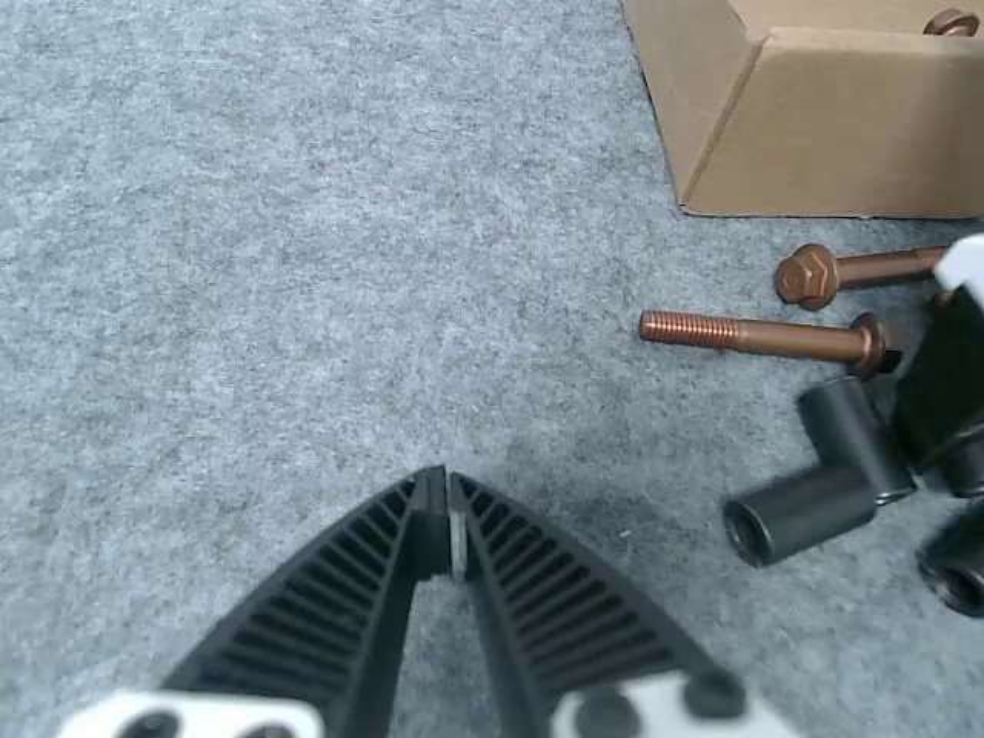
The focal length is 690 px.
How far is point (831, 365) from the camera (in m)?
0.216
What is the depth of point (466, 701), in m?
0.163
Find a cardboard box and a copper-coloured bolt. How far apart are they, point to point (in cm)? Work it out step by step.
Cardboard box: at (801, 106), depth ~ 20.0 cm
Copper-coloured bolt: at (869, 346), depth ~ 20.7 cm
Difference across the image ~ 7.2 cm
Depth difference = 20.7 - 20.0 = 0.7 cm
Straight-line distance = sqrt(difference across the image**2 + depth difference**2) = sqrt(7.2**2 + 0.7**2) = 7.2 cm
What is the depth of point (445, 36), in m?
0.274
